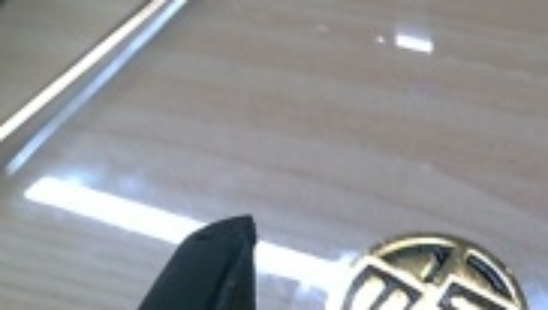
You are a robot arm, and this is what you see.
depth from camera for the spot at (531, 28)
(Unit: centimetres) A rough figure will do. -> 18
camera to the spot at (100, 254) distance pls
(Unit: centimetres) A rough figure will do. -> 16
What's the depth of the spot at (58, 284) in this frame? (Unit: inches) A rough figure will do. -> 6
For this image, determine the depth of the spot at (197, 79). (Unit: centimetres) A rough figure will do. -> 19
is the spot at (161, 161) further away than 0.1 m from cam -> yes
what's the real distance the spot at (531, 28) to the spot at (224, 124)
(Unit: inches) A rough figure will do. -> 3
